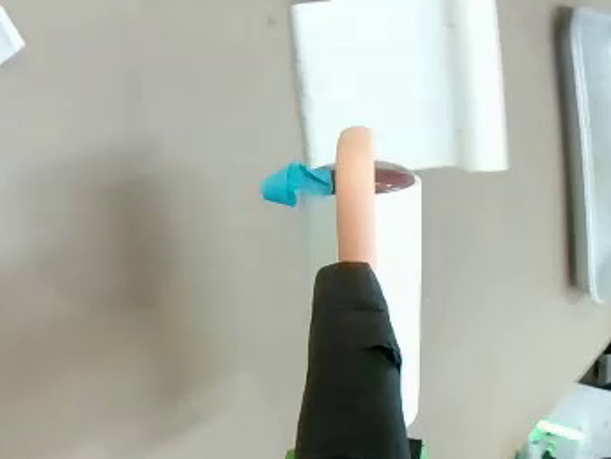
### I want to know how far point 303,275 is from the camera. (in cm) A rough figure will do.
approx. 37 cm

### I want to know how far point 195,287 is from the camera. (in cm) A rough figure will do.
approx. 32 cm

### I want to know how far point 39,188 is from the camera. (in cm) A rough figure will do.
approx. 25 cm

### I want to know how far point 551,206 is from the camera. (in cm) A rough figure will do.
approx. 66 cm

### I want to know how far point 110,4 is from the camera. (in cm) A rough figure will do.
approx. 27 cm

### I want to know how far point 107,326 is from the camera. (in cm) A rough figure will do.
approx. 28 cm

